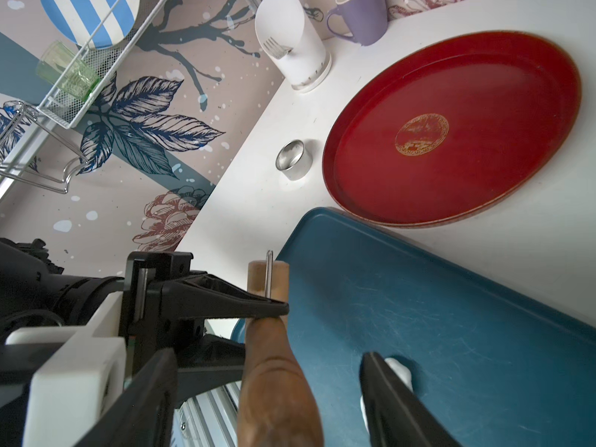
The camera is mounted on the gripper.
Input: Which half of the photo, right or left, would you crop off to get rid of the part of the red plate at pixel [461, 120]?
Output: Right.
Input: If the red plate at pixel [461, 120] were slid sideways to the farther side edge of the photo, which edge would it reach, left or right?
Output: Left.
